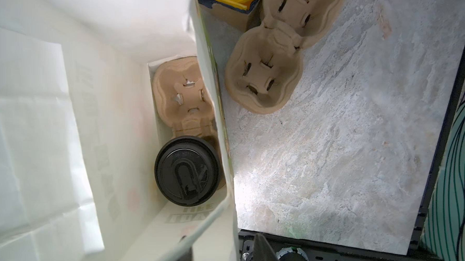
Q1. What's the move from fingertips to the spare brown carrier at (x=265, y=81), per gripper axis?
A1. Estimate: 3.0 inches right, 1.8 inches up and 10.2 inches forward.

